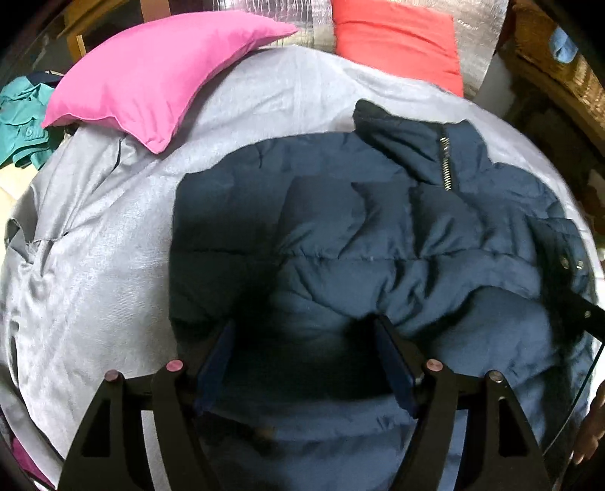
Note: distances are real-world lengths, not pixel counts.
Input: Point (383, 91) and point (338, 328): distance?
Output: 44.0 cm
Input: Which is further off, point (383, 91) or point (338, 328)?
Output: point (383, 91)
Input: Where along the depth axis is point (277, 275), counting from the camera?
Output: 12.5 cm
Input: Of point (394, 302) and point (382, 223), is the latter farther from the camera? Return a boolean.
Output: true
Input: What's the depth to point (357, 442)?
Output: 10.2 cm
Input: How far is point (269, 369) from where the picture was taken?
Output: 10.6 cm
